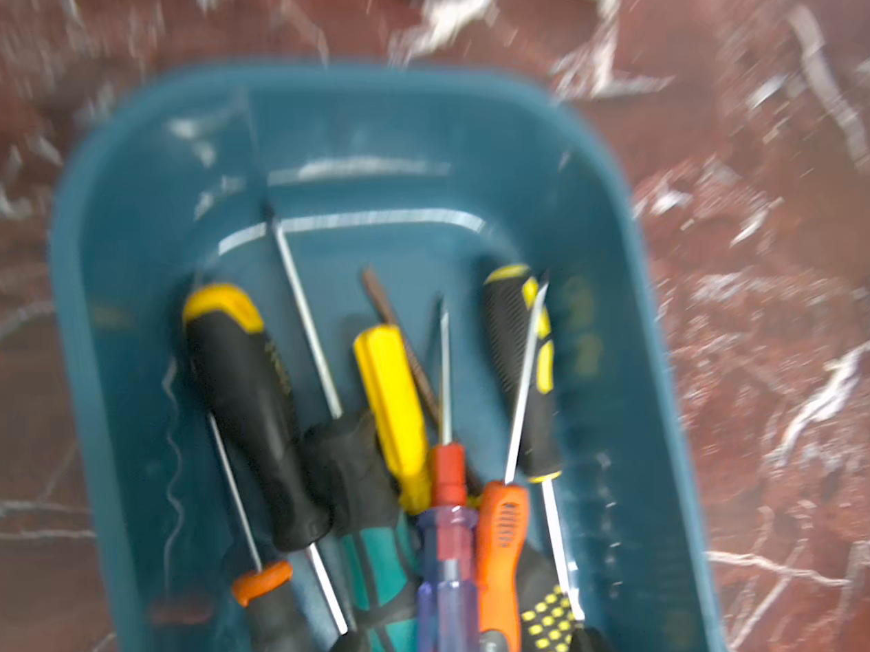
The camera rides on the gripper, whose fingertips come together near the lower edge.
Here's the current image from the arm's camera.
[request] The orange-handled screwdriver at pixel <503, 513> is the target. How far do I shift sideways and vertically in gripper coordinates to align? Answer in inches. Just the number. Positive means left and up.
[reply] -0.5, -0.9
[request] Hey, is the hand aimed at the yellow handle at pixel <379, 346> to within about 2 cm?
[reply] nope
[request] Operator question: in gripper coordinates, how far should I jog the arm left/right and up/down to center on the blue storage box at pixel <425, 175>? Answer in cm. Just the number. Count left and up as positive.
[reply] 1.6, 7.6
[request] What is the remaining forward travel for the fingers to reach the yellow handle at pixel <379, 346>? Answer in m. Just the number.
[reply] 0.097
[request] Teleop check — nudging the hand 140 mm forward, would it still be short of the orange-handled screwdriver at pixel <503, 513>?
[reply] nope
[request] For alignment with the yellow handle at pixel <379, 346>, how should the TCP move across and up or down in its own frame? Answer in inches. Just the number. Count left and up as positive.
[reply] 1.3, 0.9
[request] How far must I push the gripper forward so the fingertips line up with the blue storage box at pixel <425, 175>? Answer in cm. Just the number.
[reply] 13.1
